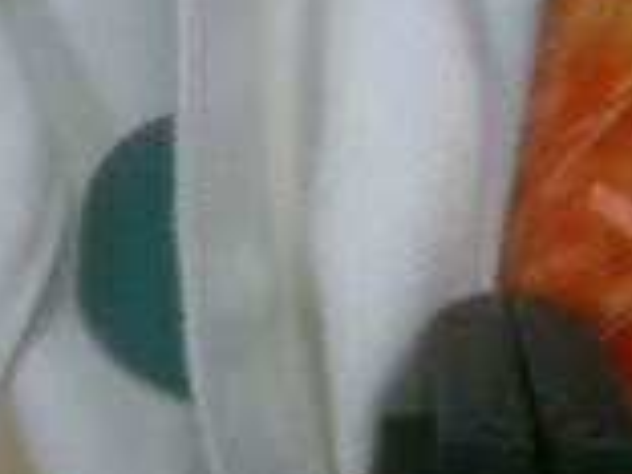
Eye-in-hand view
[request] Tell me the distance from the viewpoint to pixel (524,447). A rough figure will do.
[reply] About 7 cm.
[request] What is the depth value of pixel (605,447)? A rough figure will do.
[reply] About 7 cm.
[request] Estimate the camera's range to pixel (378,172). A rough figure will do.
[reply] About 9 cm.
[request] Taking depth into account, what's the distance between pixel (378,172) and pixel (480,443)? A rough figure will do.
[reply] About 3 cm.
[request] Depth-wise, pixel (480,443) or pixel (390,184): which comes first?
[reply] Pixel (480,443).
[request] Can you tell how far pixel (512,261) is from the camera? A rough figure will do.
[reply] About 9 cm.
